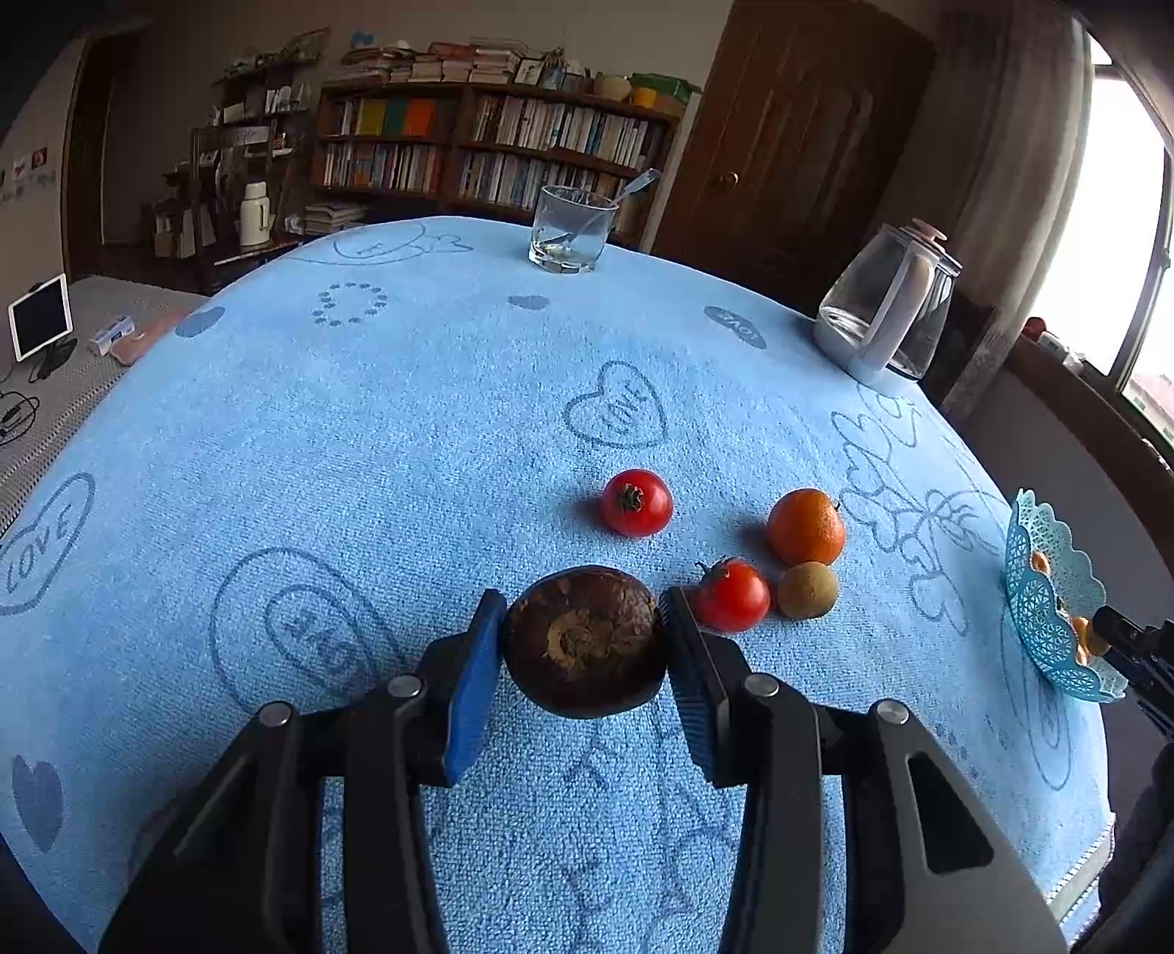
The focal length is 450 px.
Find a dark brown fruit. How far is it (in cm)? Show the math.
Pixel: (585, 640)
Endpoints: (506, 664), (660, 623)
Apparent span = √((660 - 506)² + (664 - 623)²) = 159 px
Actual span ≈ 3.8 cm
Distance from the camera = focal length × actual span / apparent span = 450 × 3.8 / 159 = 10.8 cm
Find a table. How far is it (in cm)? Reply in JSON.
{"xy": [367, 455], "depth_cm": 17.2}
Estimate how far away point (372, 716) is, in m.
0.06
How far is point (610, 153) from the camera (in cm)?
134.8
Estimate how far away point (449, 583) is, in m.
0.14
